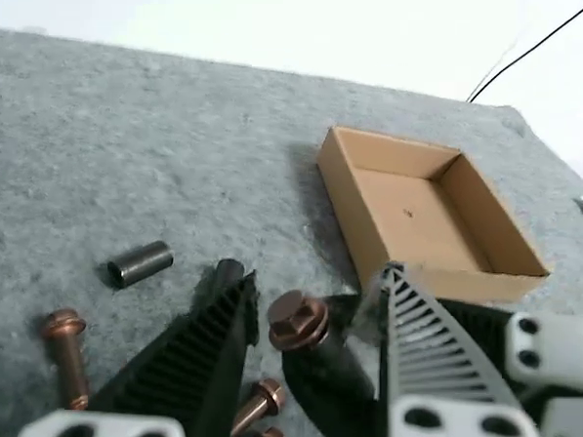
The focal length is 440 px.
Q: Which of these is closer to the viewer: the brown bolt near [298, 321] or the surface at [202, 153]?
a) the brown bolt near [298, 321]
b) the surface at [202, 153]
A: a) the brown bolt near [298, 321]
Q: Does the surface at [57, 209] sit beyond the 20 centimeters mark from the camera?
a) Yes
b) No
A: a) Yes
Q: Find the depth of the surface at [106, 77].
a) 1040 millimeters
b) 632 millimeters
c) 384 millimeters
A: c) 384 millimeters
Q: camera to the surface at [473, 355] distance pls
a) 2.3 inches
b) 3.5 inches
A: b) 3.5 inches
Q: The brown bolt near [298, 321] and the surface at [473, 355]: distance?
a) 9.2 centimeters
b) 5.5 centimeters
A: b) 5.5 centimeters
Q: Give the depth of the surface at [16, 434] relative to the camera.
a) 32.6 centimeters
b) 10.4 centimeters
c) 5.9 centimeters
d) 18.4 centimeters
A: d) 18.4 centimeters
